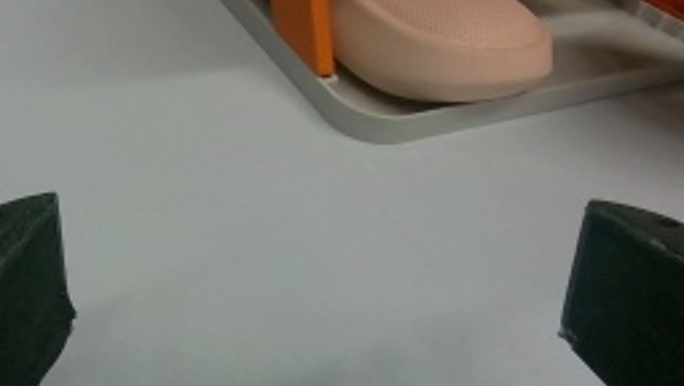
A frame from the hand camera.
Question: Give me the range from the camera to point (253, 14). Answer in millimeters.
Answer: ~251 millimeters.

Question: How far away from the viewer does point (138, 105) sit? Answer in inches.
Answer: ~8.0 inches.

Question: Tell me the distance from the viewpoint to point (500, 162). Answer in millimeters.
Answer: ~229 millimeters.

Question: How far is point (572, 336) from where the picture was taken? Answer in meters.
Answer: ~0.103 meters.

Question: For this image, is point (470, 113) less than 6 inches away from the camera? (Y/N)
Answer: N.

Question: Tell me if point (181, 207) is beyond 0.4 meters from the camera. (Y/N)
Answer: N.

